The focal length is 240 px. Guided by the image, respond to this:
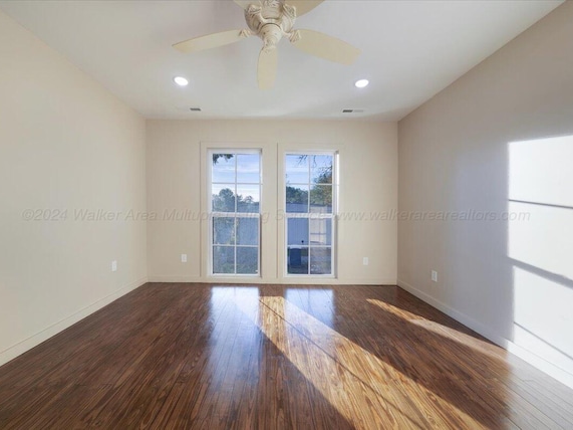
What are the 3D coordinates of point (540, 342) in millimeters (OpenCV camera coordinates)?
(1849, 930, 1884)

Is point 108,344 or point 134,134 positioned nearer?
point 108,344

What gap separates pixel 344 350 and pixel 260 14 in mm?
2430

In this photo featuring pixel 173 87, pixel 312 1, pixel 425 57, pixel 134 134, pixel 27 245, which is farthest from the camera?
pixel 134 134

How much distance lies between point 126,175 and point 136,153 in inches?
16.9

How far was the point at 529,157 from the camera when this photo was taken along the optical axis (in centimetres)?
196

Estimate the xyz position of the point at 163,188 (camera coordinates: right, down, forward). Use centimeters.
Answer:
(-191, -41, 366)

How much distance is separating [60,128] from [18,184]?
672 millimetres

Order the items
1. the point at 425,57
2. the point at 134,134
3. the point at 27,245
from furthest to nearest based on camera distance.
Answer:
the point at 134,134
the point at 425,57
the point at 27,245

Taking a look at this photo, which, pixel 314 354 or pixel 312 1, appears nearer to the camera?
pixel 312 1

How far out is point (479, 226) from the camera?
2.41m

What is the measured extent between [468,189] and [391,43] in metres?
1.56

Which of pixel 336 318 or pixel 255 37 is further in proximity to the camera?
pixel 336 318

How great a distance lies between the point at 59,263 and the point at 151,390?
61.0 inches

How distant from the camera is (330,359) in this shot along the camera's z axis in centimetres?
190

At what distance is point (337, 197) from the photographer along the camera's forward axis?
3846 millimetres

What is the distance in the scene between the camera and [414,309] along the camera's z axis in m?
2.90

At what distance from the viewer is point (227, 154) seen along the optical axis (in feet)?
12.5

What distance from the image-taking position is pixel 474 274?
2.45 m

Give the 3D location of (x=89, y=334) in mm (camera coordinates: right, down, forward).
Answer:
(-1808, 1090, 2146)

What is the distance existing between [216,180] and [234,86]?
1.54 metres

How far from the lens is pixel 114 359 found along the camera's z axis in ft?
5.92

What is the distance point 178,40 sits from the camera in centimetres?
195
